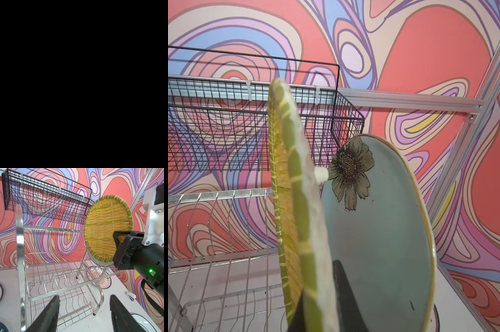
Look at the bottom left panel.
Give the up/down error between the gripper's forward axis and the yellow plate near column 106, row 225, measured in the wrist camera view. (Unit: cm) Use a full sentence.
In the wrist view, the vertical jog that puts the tool tip in line with the yellow plate near column 106, row 225 is 2.3cm up.
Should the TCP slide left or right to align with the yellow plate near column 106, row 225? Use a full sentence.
With the gripper as reference, the yellow plate near column 106, row 225 sits to the right.
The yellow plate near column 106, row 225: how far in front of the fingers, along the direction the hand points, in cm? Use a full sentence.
The along-axis distance from the fingertips to the yellow plate near column 106, row 225 works out to 21.8cm.
